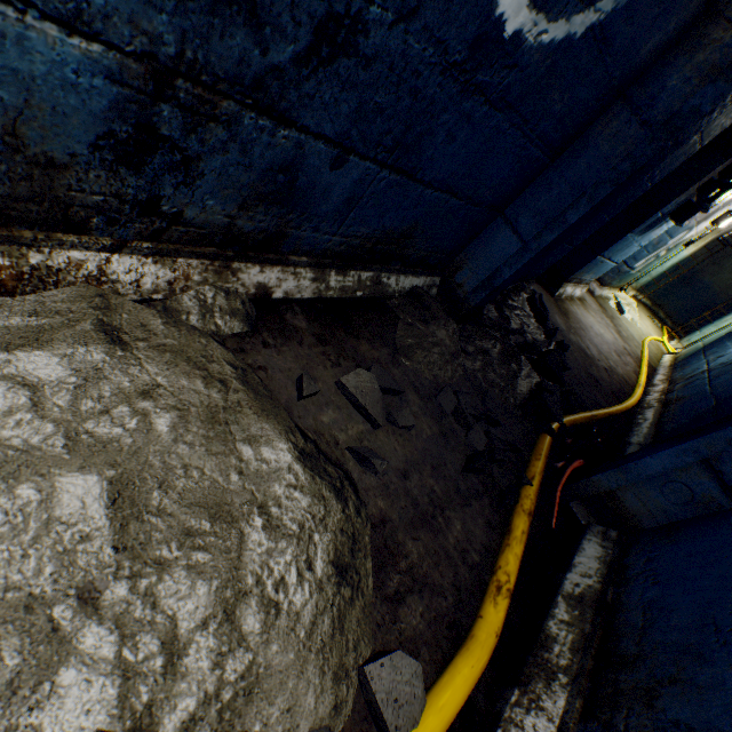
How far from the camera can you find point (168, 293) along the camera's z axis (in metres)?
1.13

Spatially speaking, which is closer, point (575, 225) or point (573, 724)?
point (573, 724)

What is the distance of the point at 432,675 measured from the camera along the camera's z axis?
102cm

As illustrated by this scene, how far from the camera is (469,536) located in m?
1.40

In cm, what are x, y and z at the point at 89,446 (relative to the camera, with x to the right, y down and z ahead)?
(-58, 17, 77)

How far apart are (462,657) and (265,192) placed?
4.84ft

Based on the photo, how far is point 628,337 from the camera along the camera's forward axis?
609 cm

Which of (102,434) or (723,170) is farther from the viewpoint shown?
(723,170)

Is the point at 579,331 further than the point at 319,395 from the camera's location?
Yes

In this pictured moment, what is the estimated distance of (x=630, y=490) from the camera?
1.78 meters

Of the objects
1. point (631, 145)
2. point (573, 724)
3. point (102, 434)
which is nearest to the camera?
point (102, 434)

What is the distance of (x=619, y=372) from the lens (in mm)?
4352

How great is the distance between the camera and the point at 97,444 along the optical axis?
0.78m

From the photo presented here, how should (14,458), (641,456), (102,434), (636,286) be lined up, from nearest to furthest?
(14,458) < (102,434) < (641,456) < (636,286)

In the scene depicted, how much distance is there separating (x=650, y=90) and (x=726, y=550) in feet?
6.02

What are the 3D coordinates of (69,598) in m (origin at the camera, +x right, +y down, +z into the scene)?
(-0.56, 0.44, 0.69)

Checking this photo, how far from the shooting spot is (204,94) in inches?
31.1

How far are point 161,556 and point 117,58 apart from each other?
0.98m

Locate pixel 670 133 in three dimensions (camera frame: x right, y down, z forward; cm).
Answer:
(124, -95, 149)

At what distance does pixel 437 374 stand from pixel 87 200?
150cm

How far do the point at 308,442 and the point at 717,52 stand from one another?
82.8 inches

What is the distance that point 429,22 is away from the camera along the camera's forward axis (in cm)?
90

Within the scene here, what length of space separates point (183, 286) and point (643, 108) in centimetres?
199
